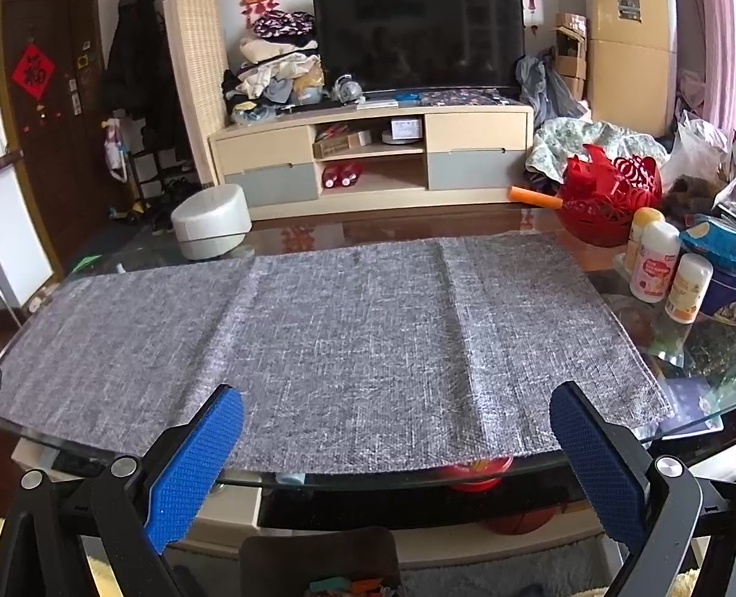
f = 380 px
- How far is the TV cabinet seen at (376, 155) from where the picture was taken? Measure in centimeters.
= 163.4
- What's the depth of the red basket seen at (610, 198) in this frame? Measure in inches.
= 19.2
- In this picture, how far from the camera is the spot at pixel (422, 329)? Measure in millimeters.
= 443
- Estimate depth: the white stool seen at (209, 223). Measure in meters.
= 1.350
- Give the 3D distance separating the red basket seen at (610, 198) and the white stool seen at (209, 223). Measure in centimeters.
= 131.5
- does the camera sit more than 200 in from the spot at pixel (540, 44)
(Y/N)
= N
